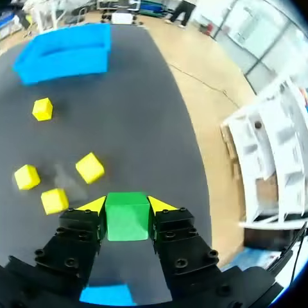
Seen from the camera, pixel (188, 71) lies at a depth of 1419mm.
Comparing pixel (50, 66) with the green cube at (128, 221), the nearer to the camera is the green cube at (128, 221).
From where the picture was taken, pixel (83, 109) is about 218mm away.
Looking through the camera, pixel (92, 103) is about 225mm away.
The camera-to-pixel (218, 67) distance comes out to 1663mm.
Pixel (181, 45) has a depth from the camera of 1623mm.
